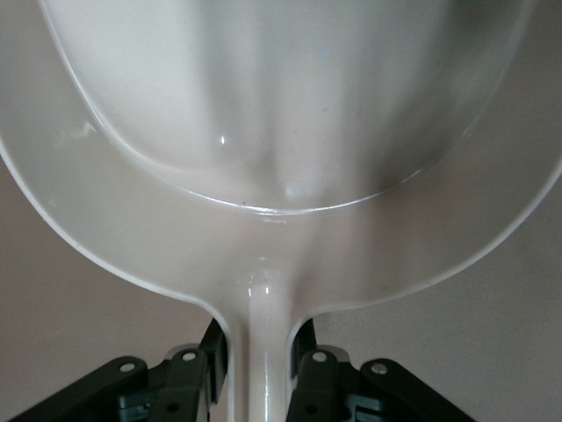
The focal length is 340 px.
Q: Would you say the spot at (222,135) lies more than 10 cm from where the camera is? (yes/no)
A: Yes
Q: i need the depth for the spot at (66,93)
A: Its depth is about 14.9 cm.
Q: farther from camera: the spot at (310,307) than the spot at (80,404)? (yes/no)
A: Yes
